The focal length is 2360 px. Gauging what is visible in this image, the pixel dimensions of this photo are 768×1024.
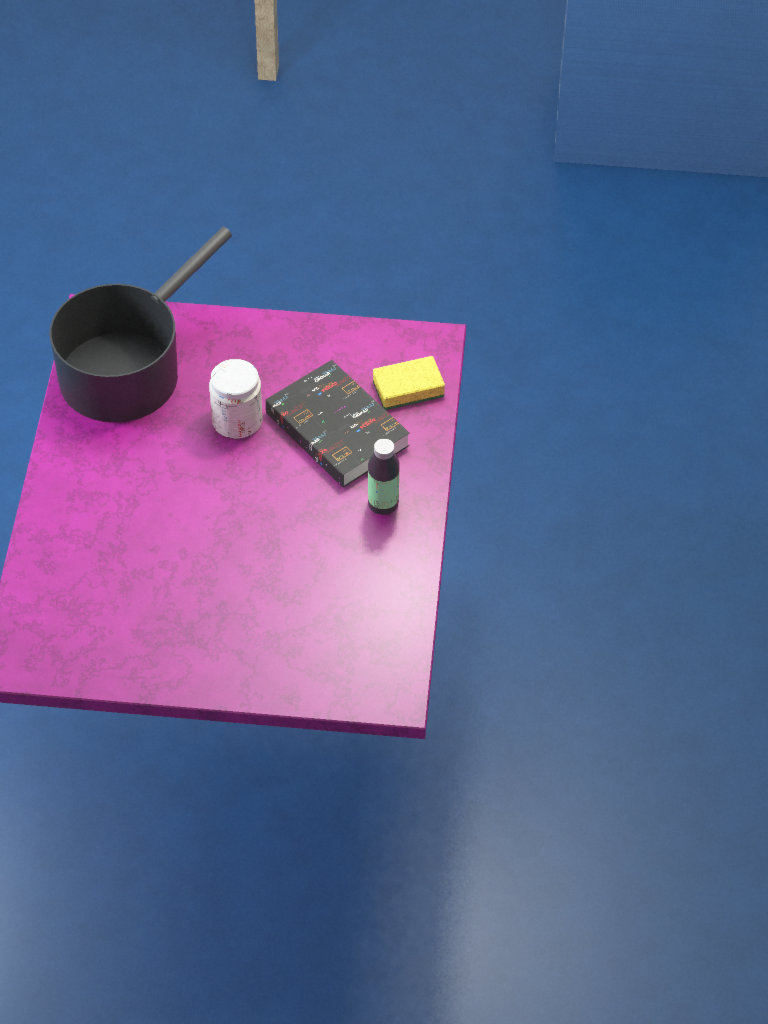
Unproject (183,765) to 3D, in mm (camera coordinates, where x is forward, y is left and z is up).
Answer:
(4214, 358, -453)

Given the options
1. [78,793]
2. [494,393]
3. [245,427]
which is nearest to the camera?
[245,427]

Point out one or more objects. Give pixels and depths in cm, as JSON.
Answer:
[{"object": "sponge", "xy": [408, 383], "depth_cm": 379.8}, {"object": "pot", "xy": [121, 345], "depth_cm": 387.9}]

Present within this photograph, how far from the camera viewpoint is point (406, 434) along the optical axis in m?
3.731

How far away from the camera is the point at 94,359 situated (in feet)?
12.663

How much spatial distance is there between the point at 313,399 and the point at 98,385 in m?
0.343

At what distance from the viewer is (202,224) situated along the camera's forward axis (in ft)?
16.553

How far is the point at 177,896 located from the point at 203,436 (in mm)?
835

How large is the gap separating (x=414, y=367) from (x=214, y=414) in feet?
1.108

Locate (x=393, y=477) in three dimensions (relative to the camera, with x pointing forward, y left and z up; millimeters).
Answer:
(3607, -15, 53)

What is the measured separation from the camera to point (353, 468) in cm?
368.8

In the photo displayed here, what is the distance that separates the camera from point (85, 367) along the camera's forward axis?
12.627ft

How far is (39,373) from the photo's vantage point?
478.2 cm

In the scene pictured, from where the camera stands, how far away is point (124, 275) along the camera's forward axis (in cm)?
495.1

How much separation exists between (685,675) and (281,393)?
1.038 meters

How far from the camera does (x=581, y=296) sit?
16.163 feet

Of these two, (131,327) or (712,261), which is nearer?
(131,327)

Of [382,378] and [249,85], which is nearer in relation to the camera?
[382,378]
